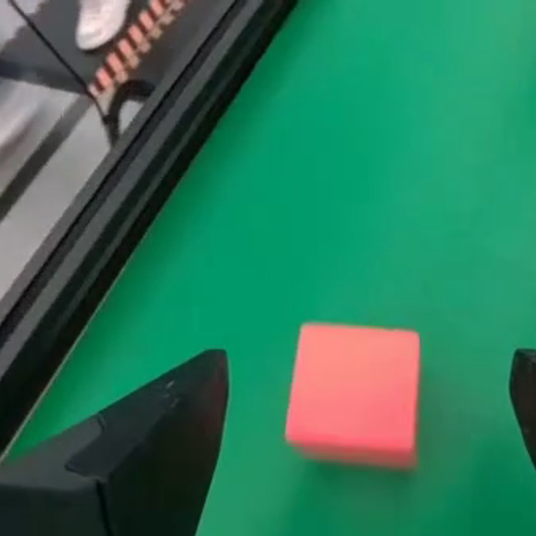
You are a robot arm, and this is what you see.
[request] left/right + up/down from the tool axis to the red cube
Use mm. Tell me briefly.
[reply] 3 mm to the left and 4 mm down, roughly.
[request] Please tell me the depth of the red cube as seen from the camera. Use mm. Answer in a sentence.
[reply] It's 114 mm away.
